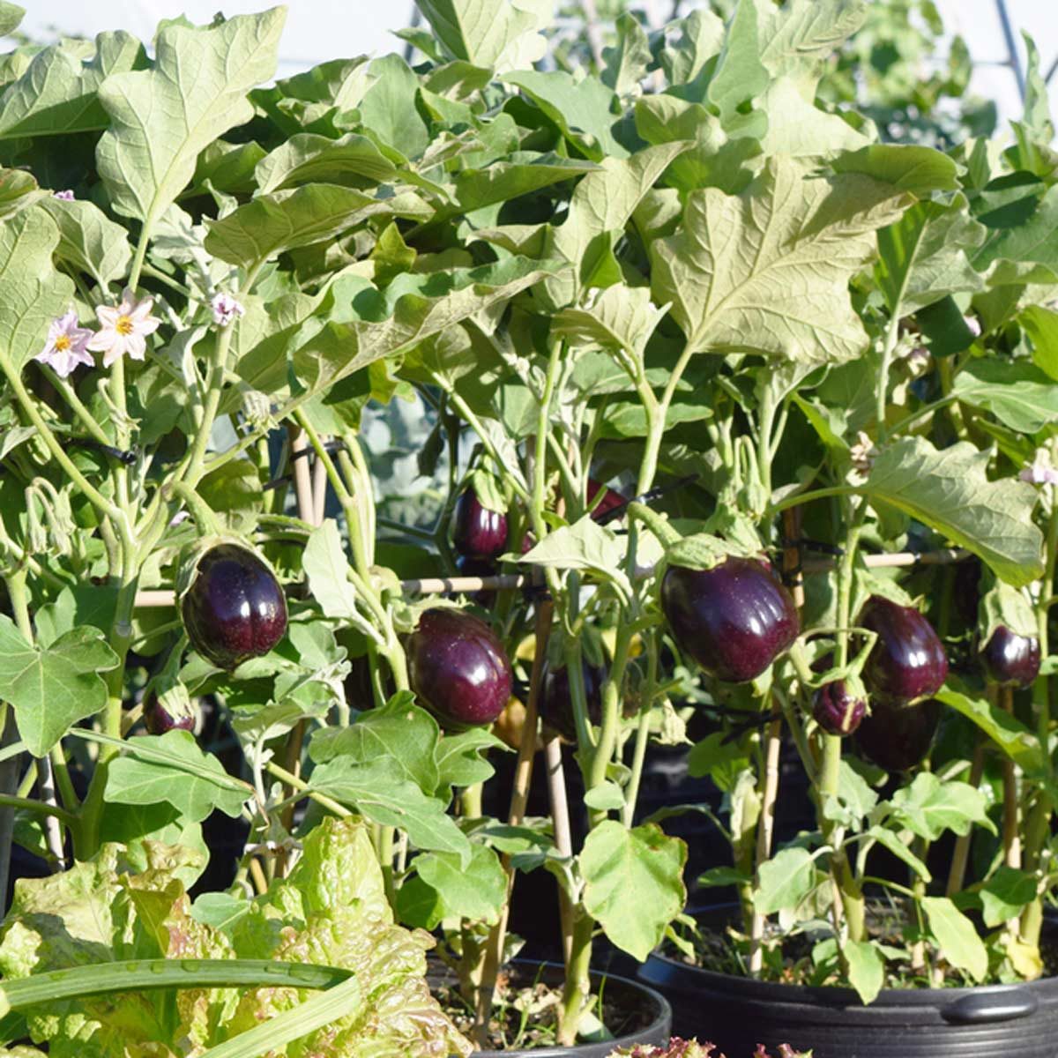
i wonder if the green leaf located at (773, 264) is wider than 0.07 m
Yes.
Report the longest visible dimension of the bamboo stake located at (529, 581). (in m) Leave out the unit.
0.69
